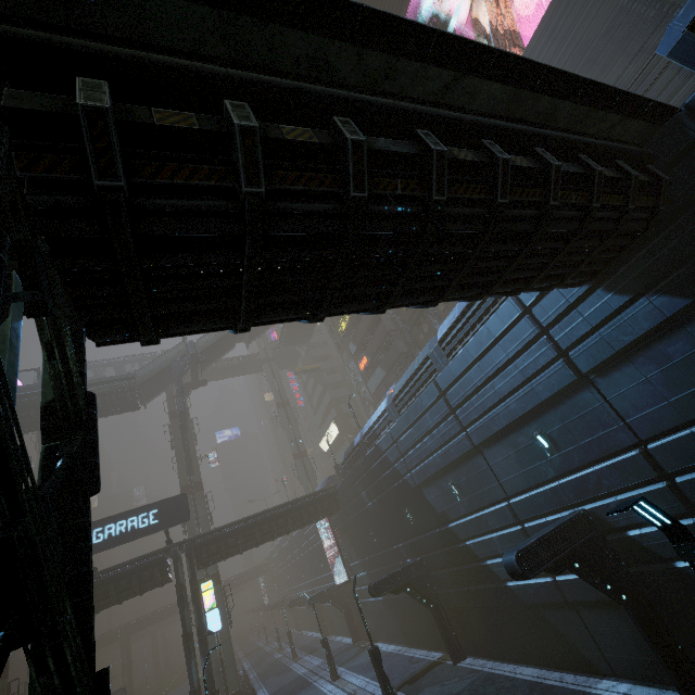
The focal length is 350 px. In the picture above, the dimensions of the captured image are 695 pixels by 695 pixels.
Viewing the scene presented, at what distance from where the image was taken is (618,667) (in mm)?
11453

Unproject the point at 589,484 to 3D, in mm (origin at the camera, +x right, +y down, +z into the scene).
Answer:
(7752, 4407, 11148)

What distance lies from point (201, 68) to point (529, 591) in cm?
1862

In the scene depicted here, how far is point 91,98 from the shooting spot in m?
3.10

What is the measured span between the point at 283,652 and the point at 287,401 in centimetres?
3287

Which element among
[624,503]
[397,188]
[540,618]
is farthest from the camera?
[540,618]

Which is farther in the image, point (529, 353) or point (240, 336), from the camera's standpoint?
point (240, 336)

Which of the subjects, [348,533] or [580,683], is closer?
[580,683]

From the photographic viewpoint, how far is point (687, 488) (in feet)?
29.3

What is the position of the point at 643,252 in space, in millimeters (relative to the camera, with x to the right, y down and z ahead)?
(7644, -2455, 8977)

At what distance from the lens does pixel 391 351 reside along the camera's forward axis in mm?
37312

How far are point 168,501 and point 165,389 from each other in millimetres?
19454

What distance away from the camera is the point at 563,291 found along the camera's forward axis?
10.9 m

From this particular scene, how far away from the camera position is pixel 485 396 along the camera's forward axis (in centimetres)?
1434

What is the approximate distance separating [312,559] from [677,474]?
142 feet

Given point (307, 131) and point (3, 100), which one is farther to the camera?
point (307, 131)

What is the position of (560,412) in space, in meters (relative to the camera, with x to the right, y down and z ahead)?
(7.26, 2.20, 11.82)

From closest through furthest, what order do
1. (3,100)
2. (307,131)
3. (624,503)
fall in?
(3,100) < (307,131) < (624,503)

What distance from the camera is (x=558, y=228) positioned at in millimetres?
6766

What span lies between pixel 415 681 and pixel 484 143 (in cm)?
2463

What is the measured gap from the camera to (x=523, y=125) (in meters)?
6.90

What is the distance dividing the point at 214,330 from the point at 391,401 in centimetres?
1718

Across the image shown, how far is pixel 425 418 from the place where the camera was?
18.2 metres
